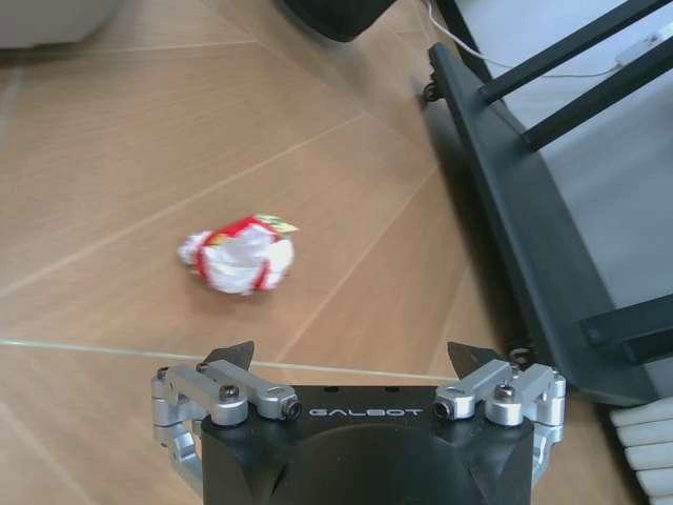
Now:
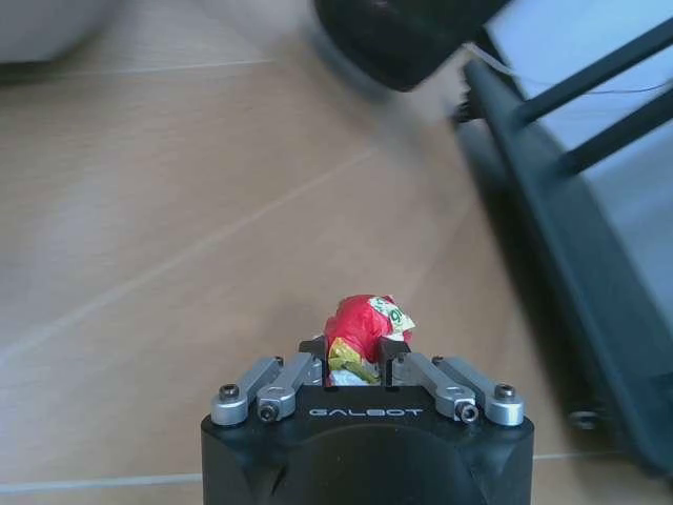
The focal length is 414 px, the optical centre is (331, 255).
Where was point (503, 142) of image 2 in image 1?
[462, 120]
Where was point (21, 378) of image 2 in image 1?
[79, 280]
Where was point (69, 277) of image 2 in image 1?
[105, 212]
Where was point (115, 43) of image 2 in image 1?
[123, 25]
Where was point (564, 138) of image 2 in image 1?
[523, 119]
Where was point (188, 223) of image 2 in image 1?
[191, 177]
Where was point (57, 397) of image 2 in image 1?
[104, 295]
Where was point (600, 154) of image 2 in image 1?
[553, 133]
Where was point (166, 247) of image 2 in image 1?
[175, 195]
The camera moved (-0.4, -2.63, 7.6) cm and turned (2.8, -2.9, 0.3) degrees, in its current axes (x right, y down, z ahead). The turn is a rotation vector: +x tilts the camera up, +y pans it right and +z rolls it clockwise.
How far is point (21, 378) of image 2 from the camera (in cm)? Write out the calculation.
Match in image 1: (79, 280)
Lens distortion: small
Without the rotation = (79, 280) rotated by (-2.8, 2.9, -0.3) degrees = (106, 301)
Shift in x = 106 - 21 = 85 px
Pixels from centre = 106 - 331 = -225 px
Depth = (focal length × move right - pixels from centre × move ahead) / shift = (414 × (-0.4) - (-225) × 7.6) / 85 = (-165.6 - (-1710)) / 85 = 1544.4 / 85 = 18.2 cm
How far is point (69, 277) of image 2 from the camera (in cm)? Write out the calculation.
Match in image 1: (105, 212)
Lens distortion: small
Without the rotation = (105, 212) rotated by (-2.8, 2.9, -0.3) degrees = (132, 234)
Shift in x = 132 - 69 = 63 px
Pixels from centre = 132 - 331 = -199 px
Depth = (focal length × move right - pixels from centre × move ahead) / shift = (414 × (-0.4) - (-199) × 7.6) / 63 = (-165.6 - (-1512.4)) / 63 = 1346.8 / 63 = 21.4 cm
